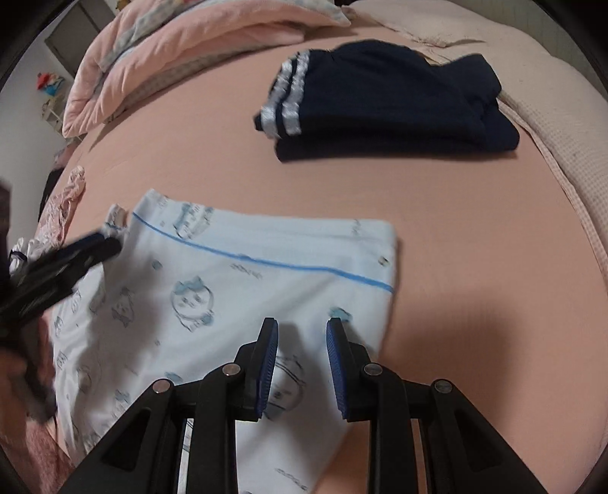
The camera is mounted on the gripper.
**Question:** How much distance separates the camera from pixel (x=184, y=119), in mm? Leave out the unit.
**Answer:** 280

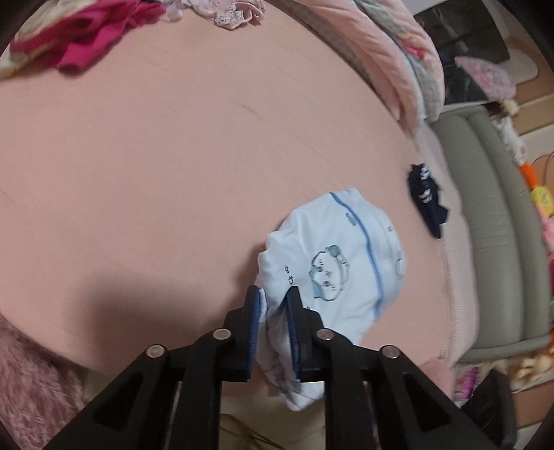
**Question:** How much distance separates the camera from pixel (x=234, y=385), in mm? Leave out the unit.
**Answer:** 124

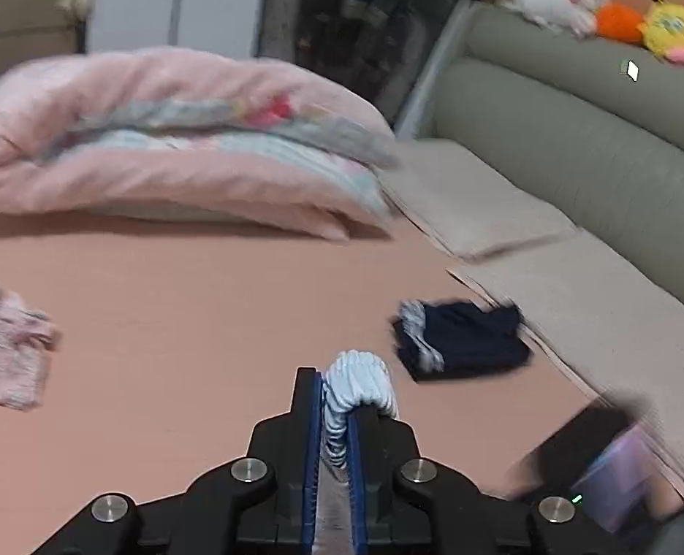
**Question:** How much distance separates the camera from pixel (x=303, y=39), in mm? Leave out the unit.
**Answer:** 1997

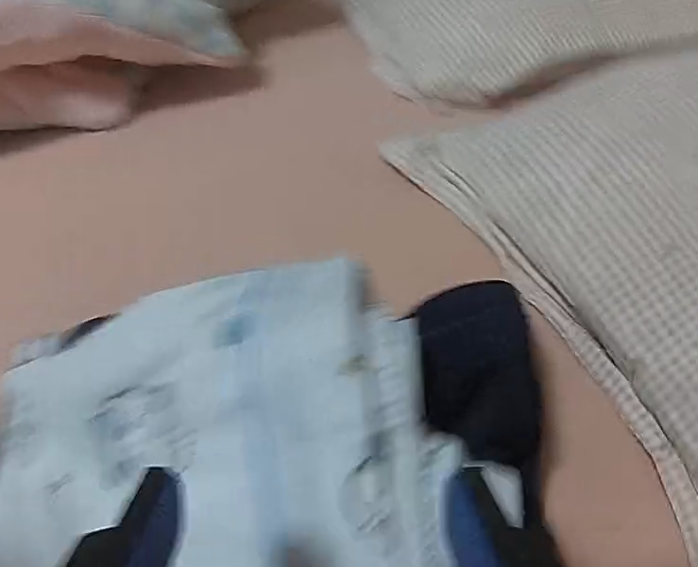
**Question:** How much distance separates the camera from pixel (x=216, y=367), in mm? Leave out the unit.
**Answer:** 189

